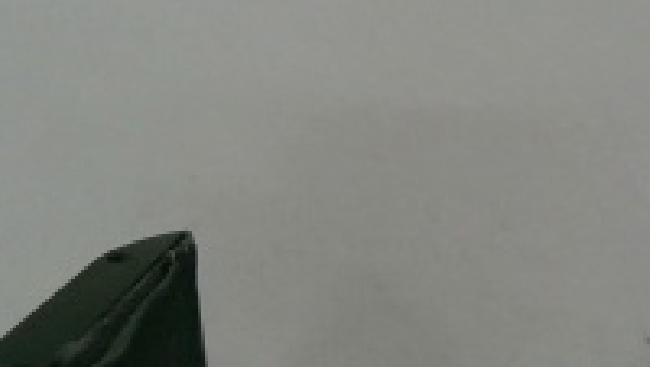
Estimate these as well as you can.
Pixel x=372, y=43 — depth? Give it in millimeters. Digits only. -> 172
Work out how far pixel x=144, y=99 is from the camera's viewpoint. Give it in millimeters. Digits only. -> 172
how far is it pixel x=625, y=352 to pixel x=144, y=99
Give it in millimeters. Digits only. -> 119
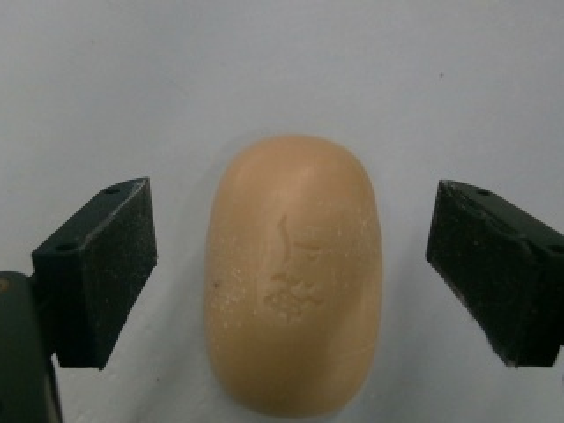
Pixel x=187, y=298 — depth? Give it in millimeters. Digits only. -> 141
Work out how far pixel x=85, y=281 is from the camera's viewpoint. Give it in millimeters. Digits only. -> 70
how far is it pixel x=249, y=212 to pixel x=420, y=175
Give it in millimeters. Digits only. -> 74
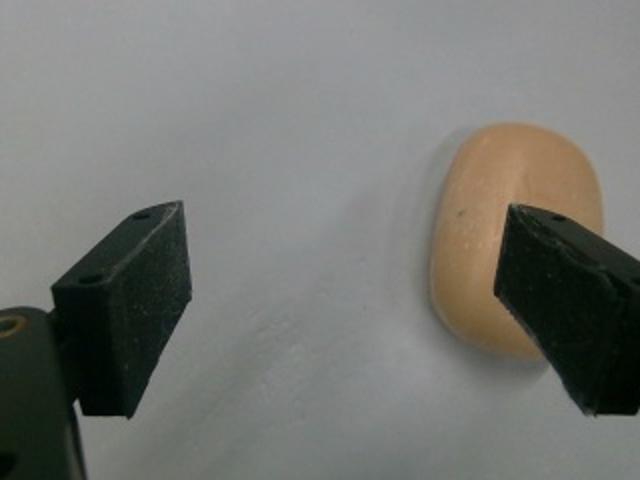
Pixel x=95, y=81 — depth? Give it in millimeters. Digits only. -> 194
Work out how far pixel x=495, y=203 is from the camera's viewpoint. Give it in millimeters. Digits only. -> 151
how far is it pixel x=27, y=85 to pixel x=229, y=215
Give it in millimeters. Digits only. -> 114
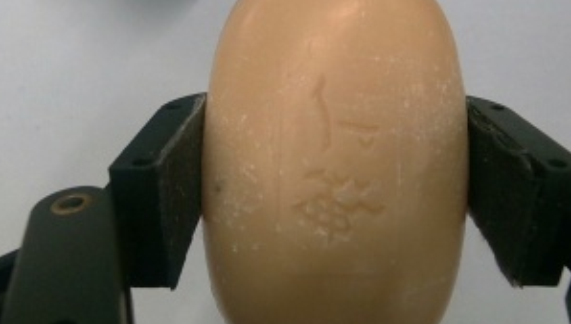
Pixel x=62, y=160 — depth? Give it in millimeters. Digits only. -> 201
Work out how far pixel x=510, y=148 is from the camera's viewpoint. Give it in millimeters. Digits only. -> 78
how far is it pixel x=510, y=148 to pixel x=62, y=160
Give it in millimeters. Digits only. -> 193
